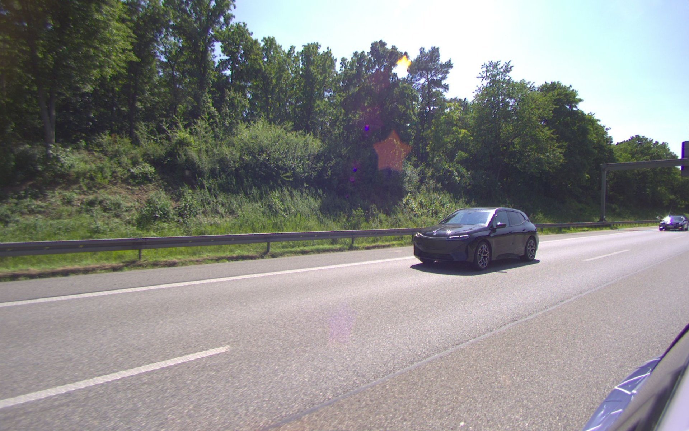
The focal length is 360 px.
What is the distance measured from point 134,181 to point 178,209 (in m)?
2.77

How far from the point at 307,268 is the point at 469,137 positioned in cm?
3079

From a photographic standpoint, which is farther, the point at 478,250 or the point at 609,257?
the point at 609,257

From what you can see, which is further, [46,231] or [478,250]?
[46,231]

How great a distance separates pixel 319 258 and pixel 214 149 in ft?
35.7

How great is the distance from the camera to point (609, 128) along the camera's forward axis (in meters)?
58.8

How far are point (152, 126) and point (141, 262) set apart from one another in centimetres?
2091

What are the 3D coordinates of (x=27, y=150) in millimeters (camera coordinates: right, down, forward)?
(-11921, -2239, 13612)

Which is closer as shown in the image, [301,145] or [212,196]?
[212,196]

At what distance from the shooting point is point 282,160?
20476 millimetres

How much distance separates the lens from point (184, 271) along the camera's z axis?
8.95m

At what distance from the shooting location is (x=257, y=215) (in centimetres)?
1659

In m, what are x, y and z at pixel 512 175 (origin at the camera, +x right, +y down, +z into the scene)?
(22.44, -4.47, 46.40)

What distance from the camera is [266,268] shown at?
30.9 feet

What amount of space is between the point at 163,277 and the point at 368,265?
5172 millimetres

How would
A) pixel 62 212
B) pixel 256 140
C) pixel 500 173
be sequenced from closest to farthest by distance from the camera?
pixel 62 212, pixel 256 140, pixel 500 173

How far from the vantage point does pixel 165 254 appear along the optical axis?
41.6 feet

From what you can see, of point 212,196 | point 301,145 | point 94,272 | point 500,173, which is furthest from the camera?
point 500,173

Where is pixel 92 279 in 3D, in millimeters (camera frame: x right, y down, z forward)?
(-5462, 1456, 7871)

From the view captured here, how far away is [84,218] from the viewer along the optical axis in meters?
12.9

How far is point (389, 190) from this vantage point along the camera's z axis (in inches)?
1041

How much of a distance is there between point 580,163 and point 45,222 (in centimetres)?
5261

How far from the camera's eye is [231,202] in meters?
17.2
